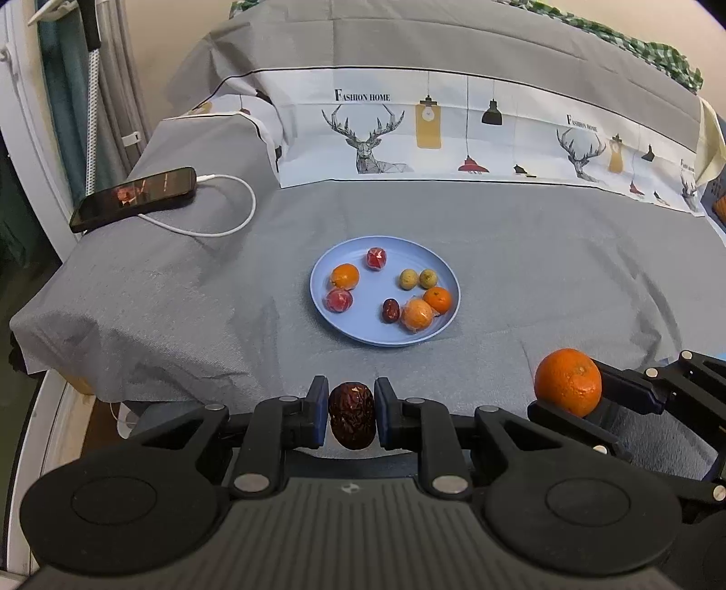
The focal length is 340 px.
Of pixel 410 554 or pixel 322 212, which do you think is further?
pixel 322 212

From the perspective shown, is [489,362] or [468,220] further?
[468,220]

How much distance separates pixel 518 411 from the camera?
34.5cm

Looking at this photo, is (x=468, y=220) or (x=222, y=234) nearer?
(x=222, y=234)

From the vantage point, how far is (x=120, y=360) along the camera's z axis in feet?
0.79

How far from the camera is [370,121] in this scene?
0.70 m

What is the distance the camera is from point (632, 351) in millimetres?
381

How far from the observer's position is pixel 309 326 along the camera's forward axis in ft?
1.37

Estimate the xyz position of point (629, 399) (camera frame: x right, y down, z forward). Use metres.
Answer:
(0.136, 0.048, 0.120)

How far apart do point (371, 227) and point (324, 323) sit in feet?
0.73

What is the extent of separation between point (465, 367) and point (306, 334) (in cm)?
19.8

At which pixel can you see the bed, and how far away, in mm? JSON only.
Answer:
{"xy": [544, 272], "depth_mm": 500}

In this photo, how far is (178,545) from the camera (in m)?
0.04

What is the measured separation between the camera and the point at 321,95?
645 mm

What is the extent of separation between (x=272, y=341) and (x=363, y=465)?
0.18 m

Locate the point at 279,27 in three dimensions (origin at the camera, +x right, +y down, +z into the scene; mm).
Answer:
(-164, -615, 552)

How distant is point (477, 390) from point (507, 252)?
278mm

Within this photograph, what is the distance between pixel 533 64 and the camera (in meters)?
0.60
